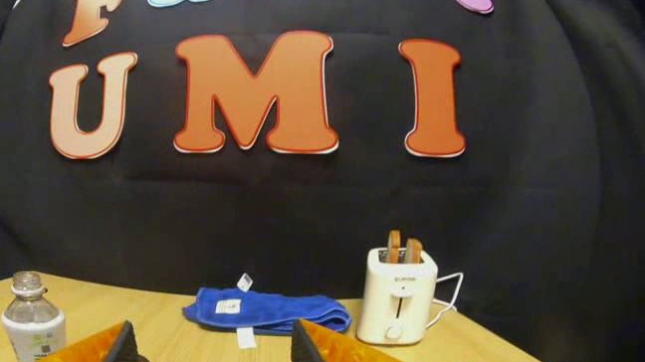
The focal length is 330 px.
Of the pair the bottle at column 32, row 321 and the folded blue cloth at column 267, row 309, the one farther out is the folded blue cloth.
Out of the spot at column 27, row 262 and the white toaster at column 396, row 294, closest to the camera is the white toaster at column 396, row 294.
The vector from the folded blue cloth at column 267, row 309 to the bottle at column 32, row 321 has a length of 0.430 meters.
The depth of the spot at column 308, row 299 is 0.588 meters.
